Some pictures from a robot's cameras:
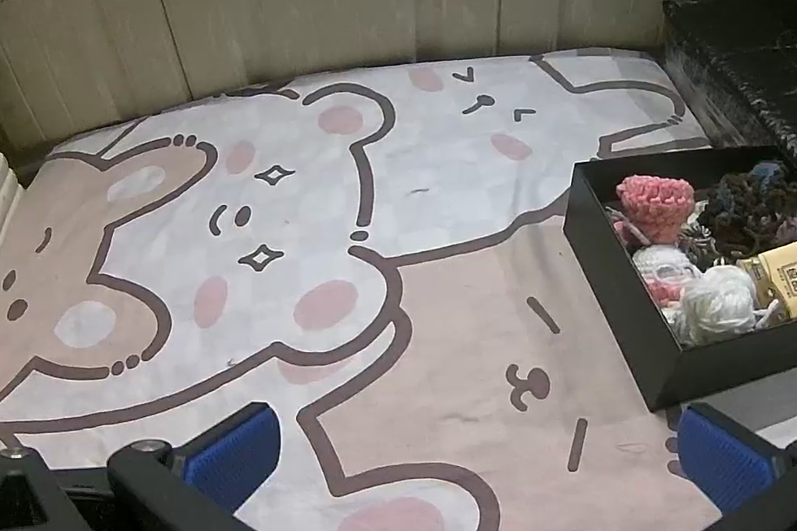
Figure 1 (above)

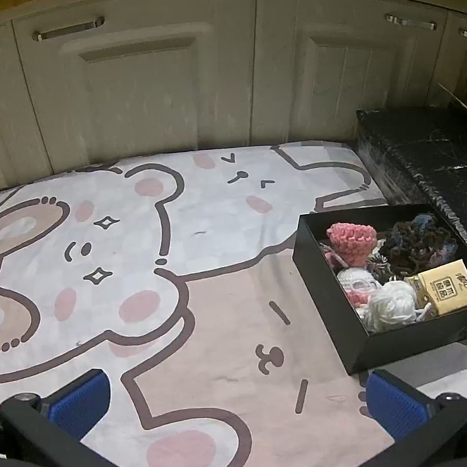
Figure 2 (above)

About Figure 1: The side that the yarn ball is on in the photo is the right.
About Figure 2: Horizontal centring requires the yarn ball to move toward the left.
